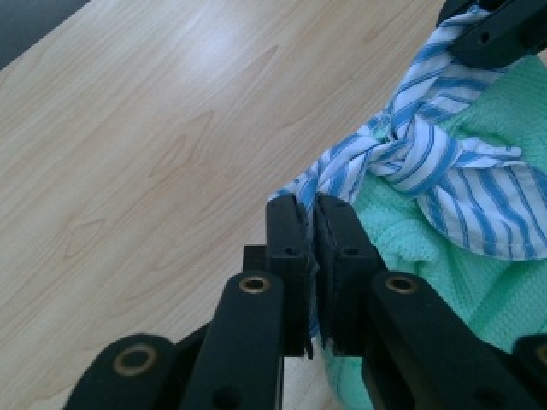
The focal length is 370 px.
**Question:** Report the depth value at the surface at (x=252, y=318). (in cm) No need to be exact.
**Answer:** Approximately 6 cm

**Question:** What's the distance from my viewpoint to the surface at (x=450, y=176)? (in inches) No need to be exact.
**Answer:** Approximately 4 in

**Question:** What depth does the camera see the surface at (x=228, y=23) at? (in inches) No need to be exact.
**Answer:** Approximately 11 in

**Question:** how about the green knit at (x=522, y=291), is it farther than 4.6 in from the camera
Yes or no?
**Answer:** Yes

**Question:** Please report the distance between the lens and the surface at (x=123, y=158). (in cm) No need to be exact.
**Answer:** Approximately 24 cm

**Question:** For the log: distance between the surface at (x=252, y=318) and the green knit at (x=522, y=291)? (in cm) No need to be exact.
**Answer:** Approximately 14 cm

